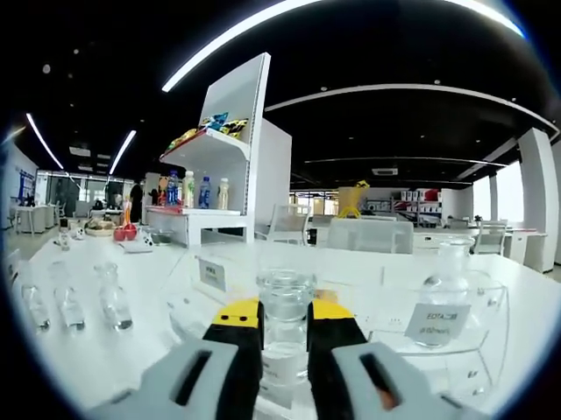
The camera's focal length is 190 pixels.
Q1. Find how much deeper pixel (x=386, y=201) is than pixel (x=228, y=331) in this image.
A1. About 528.5 cm

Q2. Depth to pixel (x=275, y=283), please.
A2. About 10.3 cm

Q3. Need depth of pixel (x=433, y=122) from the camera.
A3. About 235.6 cm

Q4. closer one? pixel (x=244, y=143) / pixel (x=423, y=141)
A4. Pixel (x=244, y=143)

